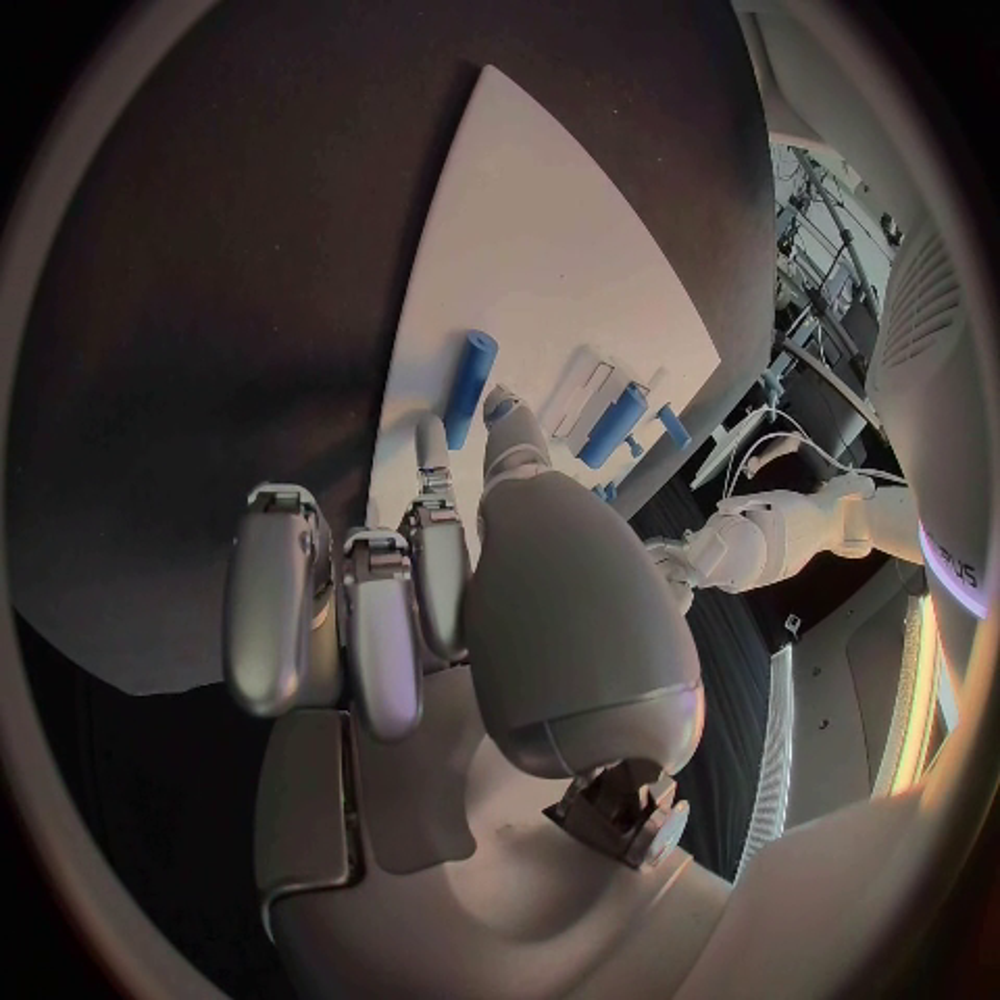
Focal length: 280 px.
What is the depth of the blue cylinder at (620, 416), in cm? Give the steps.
Real size ≈ 6.1 cm
Opposite edges: (585, 464), (640, 390)
Size in pixels = √((640 − 585)² + (464 − 390)²) = 92 px
Depth = focal length × real size / size in pixels = 280 × 6.1 / 92 = 18.6 cm
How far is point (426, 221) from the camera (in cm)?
7.5
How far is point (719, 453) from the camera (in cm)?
138.1
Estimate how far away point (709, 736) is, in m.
1.091
